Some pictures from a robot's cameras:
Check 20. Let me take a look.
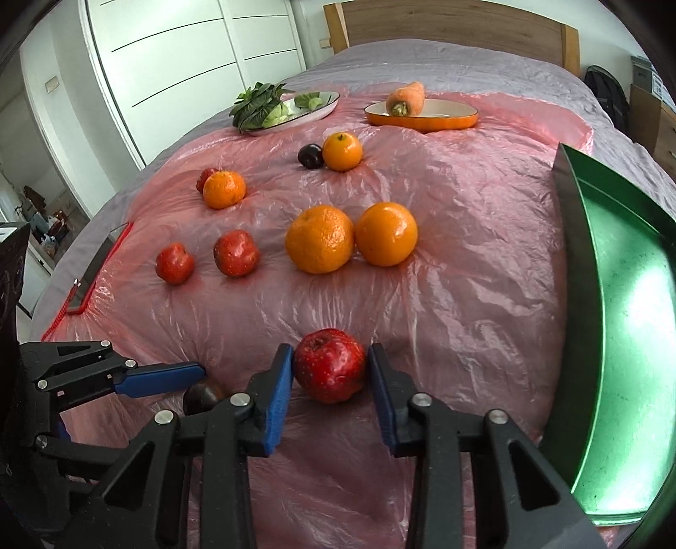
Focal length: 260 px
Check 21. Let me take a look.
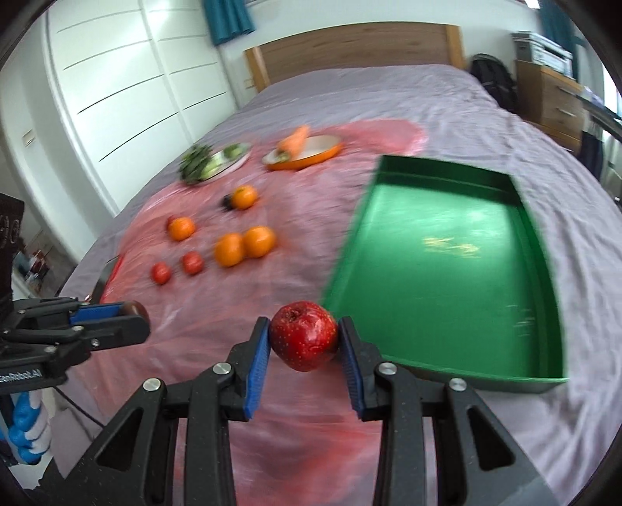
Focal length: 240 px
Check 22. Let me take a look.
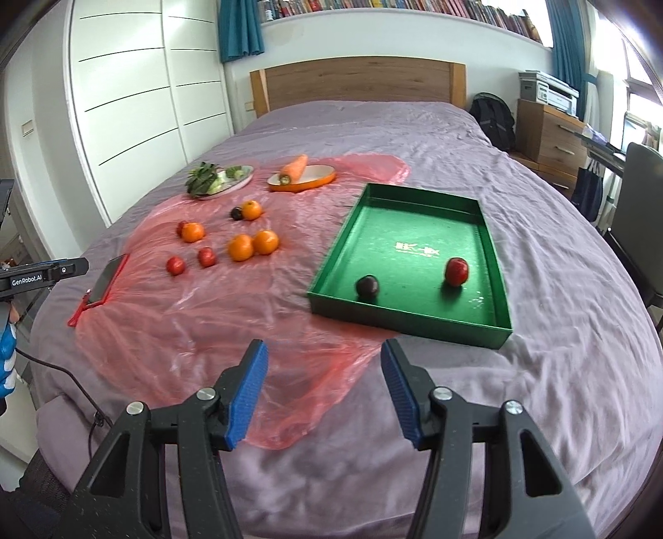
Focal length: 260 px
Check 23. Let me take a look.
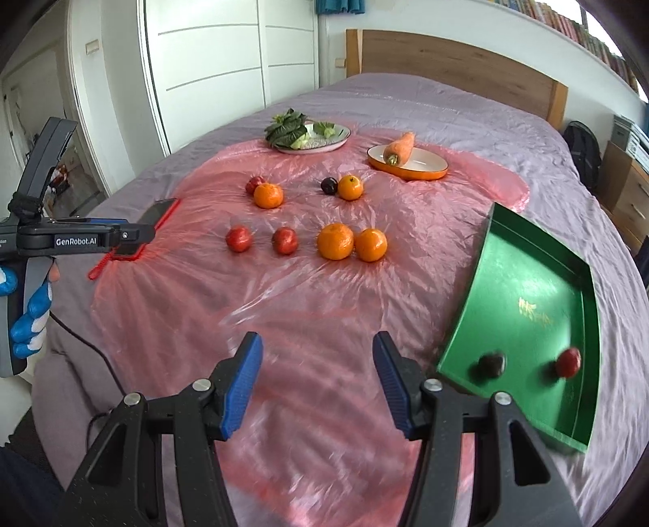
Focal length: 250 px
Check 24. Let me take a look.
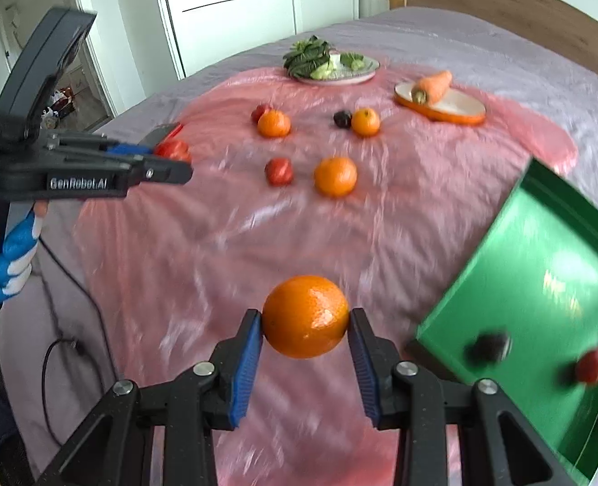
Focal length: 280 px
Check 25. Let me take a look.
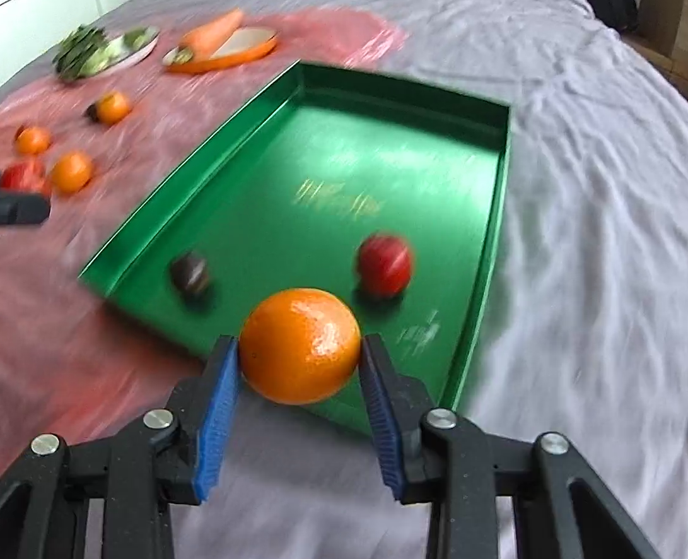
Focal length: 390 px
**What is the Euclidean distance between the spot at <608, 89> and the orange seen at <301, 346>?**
0.556m.

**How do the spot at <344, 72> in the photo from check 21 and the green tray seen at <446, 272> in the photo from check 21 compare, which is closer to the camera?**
The green tray seen at <446, 272> in the photo from check 21.

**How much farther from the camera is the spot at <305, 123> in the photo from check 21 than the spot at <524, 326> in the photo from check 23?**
0.448m.

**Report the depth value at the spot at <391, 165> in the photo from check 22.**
0.512m.

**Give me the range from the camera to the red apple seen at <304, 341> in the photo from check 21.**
0.097m.

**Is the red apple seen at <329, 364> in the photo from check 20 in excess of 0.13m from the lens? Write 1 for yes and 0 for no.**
0

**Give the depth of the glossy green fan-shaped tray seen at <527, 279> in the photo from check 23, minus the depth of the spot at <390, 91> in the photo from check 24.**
-0.208m.

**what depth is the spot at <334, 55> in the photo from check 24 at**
0.562m.

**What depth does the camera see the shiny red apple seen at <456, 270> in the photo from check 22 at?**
0.275m.

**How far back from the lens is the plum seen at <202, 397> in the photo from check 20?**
0.111m.

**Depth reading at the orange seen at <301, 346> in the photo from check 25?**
0.109m.

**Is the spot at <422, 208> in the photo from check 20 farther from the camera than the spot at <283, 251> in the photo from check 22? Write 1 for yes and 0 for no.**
0

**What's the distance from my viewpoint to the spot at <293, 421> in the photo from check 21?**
0.145m.

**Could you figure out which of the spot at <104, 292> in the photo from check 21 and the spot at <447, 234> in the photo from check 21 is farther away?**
The spot at <104, 292> in the photo from check 21.

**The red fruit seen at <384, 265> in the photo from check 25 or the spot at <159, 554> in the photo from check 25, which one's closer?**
The spot at <159, 554> in the photo from check 25.

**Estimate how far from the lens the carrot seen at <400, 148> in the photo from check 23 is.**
0.416m.

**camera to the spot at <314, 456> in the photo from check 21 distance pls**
0.120m.

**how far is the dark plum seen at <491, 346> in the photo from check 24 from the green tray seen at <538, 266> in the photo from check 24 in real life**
0.120m.

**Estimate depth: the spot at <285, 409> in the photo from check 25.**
0.185m.

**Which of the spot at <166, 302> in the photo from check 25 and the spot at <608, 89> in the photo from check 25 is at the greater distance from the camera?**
The spot at <608, 89> in the photo from check 25.

